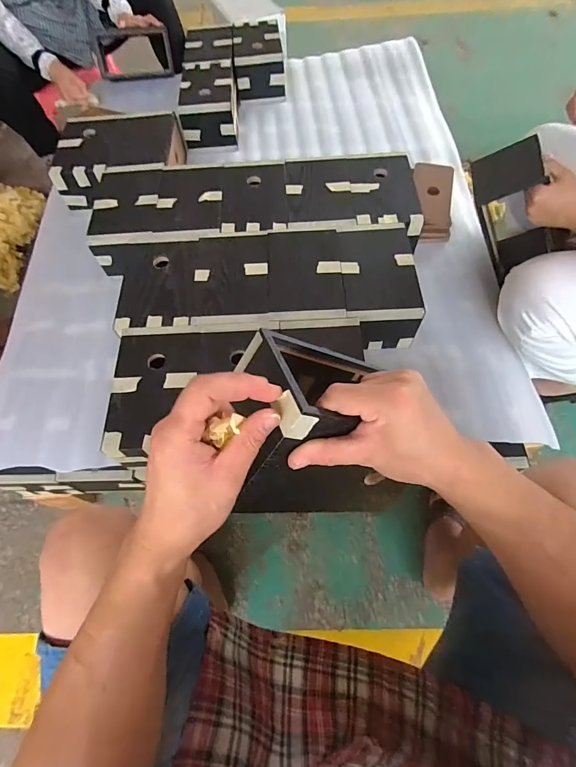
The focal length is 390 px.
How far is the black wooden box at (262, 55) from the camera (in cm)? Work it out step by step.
Edge pixels: (258, 20), (264, 99)
True size ≈ 23.7 cm
Size in the image = √((264 − 258)² + (99 − 20)²) = 79 px
Depth = focal length × true size ÷ size in the image = 390 × 23.7 ÷ 79 = 117.0 cm
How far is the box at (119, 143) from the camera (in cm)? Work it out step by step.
Edge pixels: (58, 142), (183, 139)
True size ≈ 31.3 cm
Size in the image = √((183 − 58)² + (142 − 139)²) = 125 px
Depth = focal length × true size ÷ size in the image = 390 × 31.3 ÷ 125 = 97.7 cm
